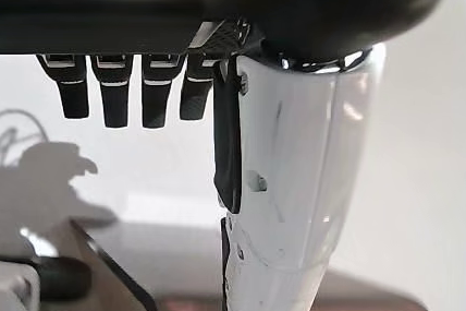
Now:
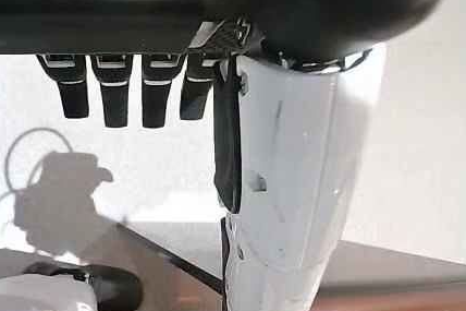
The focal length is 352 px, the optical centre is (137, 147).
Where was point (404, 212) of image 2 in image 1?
[361, 245]
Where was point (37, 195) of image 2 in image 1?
[5, 177]
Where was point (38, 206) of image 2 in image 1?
[5, 188]
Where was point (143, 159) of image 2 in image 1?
[116, 157]
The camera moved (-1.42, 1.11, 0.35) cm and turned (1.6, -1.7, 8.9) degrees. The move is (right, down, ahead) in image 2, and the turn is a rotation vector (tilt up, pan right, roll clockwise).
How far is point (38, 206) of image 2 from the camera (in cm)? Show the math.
Match in image 1: (5, 188)
Lens distortion: small
Corrected for the turn = (5, 188) rotated by (-1.6, 1.7, -8.9) degrees = (25, 217)
Shift in x = 25 - 38 = -13 px
Pixels from centre = 25 - 137 = -112 px
Depth = (focal length · move right - pixels from centre · move ahead) / shift = (352 · (-1.42) - (-112) · 0.35) / (-13) = (-499.84 - (-39.2)) / (-13) = -460.64 / (-13) = 35.4 cm
